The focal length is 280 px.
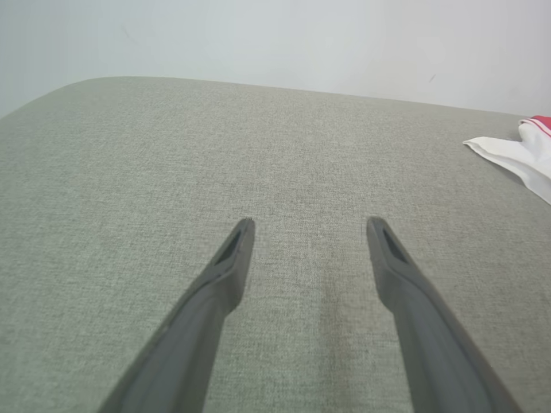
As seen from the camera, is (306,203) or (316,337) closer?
(316,337)

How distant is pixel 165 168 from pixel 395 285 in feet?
0.655

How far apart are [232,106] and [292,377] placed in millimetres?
276

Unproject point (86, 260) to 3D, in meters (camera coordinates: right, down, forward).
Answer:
(-0.108, 0.031, 0.167)

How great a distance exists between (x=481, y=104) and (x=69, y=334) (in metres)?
0.724

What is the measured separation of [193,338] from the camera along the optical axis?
0.065 metres

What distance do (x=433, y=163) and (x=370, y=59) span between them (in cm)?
36.9

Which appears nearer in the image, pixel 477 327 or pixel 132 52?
pixel 477 327

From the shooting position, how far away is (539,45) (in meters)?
0.461

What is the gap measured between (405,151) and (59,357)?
0.283 m

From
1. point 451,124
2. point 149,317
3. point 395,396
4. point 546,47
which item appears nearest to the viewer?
point 395,396

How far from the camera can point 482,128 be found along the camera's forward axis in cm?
31.1

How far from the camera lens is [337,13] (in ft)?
1.576

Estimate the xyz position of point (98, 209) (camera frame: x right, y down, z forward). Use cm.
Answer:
(-11.8, 0.2, 19.6)

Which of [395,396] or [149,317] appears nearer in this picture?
[395,396]

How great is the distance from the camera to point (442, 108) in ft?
1.197

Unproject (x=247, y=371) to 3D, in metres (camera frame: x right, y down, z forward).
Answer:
(-0.013, 0.078, 0.128)

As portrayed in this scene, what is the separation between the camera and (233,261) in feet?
0.281

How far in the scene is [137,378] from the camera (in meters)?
0.056

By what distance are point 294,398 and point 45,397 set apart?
0.111m

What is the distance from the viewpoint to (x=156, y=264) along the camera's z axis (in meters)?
0.165

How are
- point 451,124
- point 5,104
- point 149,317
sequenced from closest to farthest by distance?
point 149,317 < point 451,124 < point 5,104

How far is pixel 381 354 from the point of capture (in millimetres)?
130
